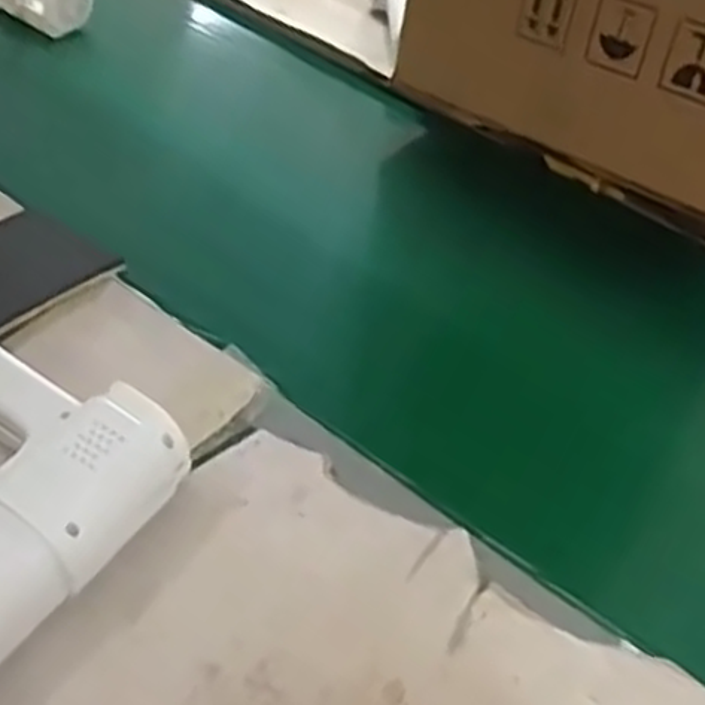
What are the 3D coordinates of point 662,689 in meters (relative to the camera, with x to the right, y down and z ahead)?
(0.156, 0.170, 0.511)

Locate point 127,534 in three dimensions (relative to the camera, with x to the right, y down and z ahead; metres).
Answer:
(-0.122, 0.099, 0.544)

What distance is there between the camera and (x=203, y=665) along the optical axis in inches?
20.19

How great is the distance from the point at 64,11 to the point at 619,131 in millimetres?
587

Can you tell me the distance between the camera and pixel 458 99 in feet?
3.04

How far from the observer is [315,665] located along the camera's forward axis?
513mm

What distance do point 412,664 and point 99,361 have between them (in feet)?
1.02

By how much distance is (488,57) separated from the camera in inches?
34.77

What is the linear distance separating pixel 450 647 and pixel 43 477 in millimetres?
231

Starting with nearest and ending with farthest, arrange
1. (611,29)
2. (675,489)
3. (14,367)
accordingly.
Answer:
(14,367)
(611,29)
(675,489)

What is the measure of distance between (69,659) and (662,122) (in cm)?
57.8

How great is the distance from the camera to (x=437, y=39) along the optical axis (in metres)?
0.91

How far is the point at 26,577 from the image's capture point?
496 millimetres

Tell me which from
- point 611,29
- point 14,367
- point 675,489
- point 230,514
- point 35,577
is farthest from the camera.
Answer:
point 675,489

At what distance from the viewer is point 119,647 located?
0.52m

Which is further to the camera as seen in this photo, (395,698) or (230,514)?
(230,514)

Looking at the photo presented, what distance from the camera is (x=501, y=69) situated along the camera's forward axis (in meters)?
0.88

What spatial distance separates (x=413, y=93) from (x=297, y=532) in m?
0.52

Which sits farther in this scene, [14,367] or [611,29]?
[611,29]

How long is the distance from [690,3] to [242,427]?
1.458ft

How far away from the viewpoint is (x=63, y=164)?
1524 millimetres

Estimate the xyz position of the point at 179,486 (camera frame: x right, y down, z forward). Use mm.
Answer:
(-100, 78, 581)

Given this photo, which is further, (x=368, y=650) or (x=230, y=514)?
(x=230, y=514)
